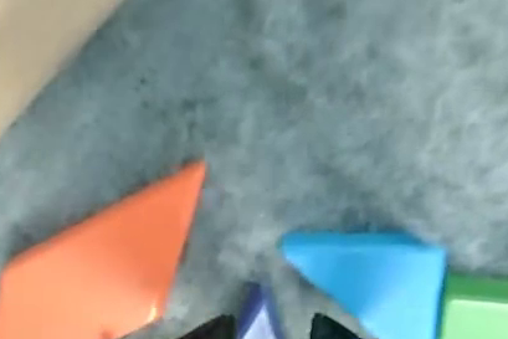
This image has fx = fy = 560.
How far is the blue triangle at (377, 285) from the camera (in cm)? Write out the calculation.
True span ≈ 2.1 cm
Edges: (351, 315), (418, 239)
Apparent span = sqrt((418 - 351)^2 + (315 - 239)^2) = 101 px
Depth = focal length * true span / apparent span = 560 * 2.1 / 101 = 11.6 cm
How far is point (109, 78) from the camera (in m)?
0.111
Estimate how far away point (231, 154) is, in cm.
11.7
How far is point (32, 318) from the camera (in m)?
0.120
